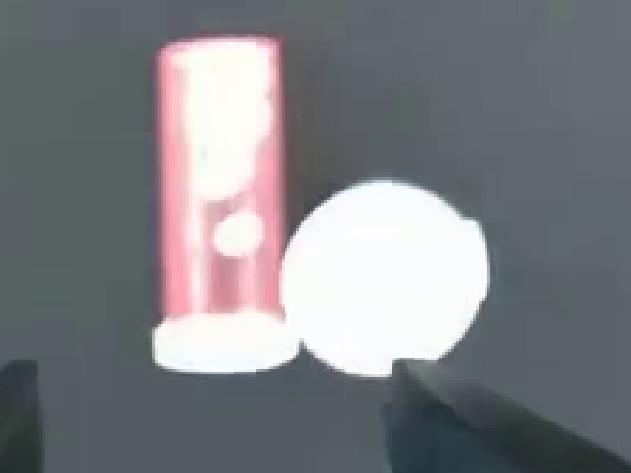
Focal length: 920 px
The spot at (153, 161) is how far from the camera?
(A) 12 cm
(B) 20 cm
B
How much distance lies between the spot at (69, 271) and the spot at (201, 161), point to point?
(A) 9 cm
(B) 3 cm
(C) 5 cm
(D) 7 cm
C
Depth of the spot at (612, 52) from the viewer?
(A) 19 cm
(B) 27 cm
A
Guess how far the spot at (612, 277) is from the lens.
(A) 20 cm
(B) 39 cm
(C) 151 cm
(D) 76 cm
A
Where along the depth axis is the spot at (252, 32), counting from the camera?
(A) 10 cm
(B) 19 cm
B
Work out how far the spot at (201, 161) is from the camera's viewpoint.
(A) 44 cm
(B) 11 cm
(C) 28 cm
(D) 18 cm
D
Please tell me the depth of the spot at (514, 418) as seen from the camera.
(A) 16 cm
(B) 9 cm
B
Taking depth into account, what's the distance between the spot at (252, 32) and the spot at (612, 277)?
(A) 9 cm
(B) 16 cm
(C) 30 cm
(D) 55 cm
A
